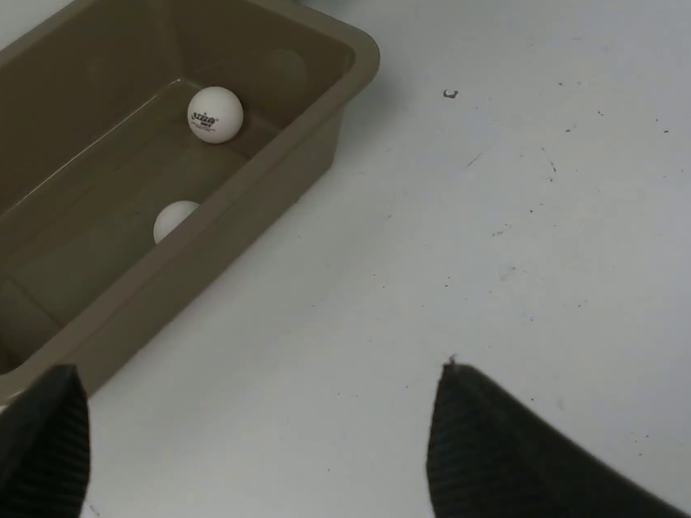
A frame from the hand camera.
[request] Before the grasp: does the table tennis ball at pixel (215,107) fit within a 1.6 cm grip aperture? (yes/no)
[reply] no
[request] Estimate the distance from the camera to the table tennis ball at pixel (215,107).
[reply] 51 cm
